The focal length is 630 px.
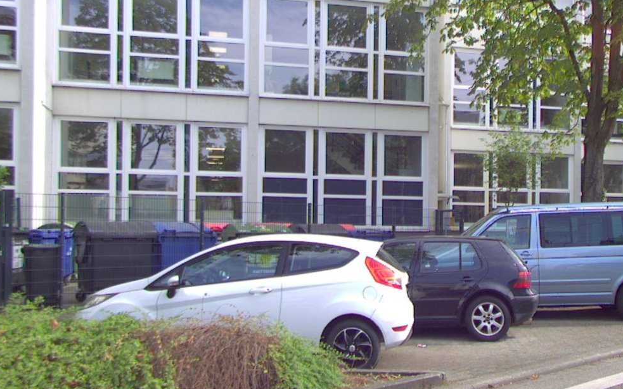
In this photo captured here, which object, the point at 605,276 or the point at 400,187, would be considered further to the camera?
the point at 400,187

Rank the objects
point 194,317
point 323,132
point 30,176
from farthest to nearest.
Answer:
point 323,132
point 30,176
point 194,317

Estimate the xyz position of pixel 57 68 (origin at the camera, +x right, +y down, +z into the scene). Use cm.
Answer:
(-678, -326, 1766)

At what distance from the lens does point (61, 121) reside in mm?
17858

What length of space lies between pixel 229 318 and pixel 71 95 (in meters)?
12.8

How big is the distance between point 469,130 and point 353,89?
6.37m

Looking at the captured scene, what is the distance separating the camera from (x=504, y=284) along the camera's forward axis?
8384 millimetres

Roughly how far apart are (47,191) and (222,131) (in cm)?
550

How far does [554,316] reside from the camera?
34.6 ft

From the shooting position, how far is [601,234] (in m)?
10.3

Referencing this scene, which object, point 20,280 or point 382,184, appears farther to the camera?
point 382,184

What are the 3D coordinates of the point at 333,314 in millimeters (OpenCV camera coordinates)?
(243, 1207, 6526)

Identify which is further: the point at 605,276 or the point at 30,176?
the point at 30,176

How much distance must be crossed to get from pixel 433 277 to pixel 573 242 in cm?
320

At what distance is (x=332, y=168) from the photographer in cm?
2309

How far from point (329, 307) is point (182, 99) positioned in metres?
12.6

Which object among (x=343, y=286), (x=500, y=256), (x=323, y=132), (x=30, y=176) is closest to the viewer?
(x=343, y=286)

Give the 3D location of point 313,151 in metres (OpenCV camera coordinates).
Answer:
(0.11, -1.49, 23.06)

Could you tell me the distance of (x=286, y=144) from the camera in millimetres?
22941

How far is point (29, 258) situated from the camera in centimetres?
1065

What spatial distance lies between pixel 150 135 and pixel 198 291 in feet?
52.5

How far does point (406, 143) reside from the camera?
21.5 metres

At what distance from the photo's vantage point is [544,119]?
2555 cm
